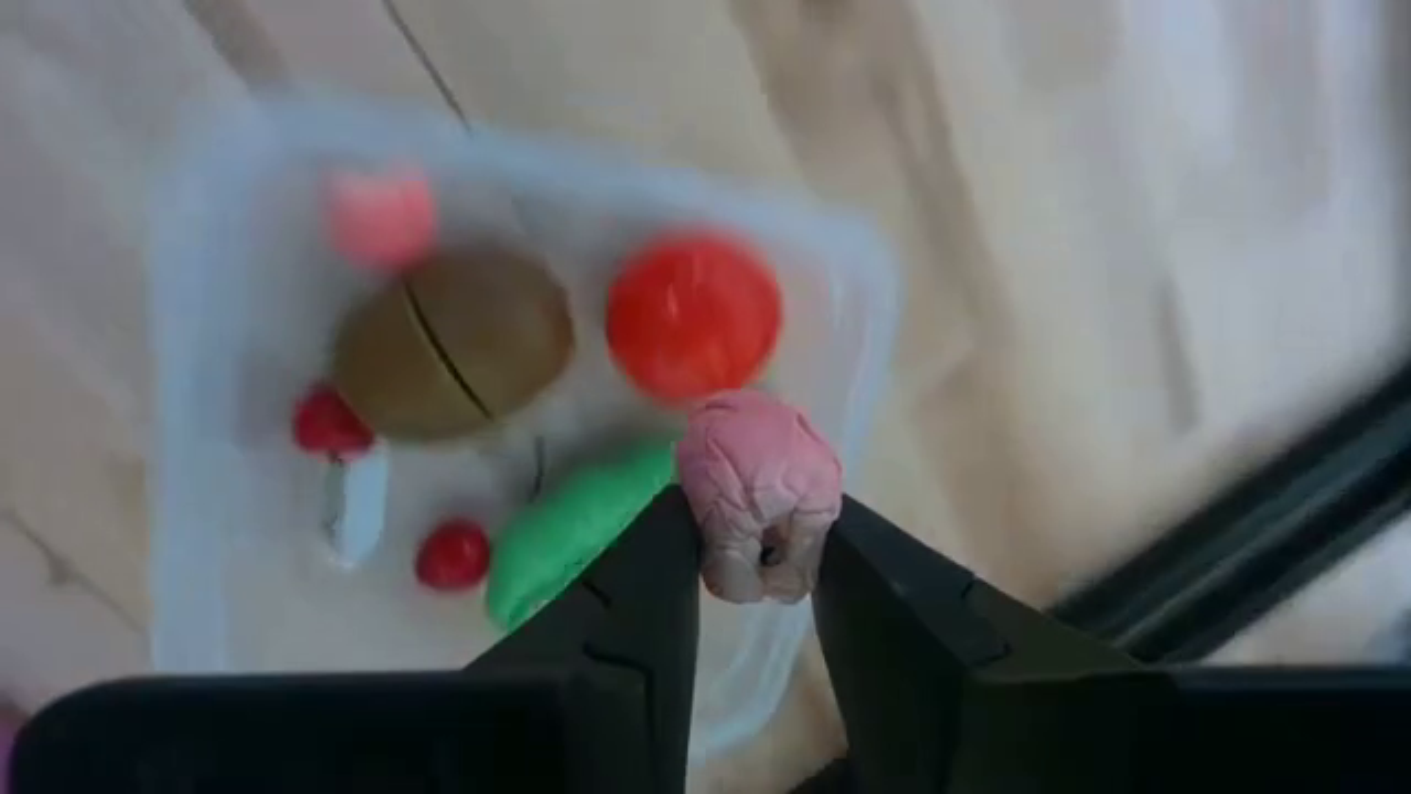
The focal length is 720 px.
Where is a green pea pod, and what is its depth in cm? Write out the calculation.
Pixel: (576, 519)
Edge pixels: (488, 604), (650, 442)
Size in the image = sqrt((650 - 488)**2 + (604 - 442)**2) = 229 px
Real size ~ 7.2 cm
Distance = focal length * real size / size in the image = 720 * 7.2 / 229 = 22.6 cm
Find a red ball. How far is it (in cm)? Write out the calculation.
Pixel: (693, 296)
Edge pixels: (606, 337), (778, 289)
Size in the image = sqrt((778 - 606)**2 + (337 - 289)**2) = 179 px
Real size ~ 5.4 cm
Distance = focal length * real size / size in the image = 720 * 5.4 / 179 = 21.7 cm
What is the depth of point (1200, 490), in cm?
35.6
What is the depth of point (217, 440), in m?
0.22
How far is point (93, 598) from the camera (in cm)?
22.8
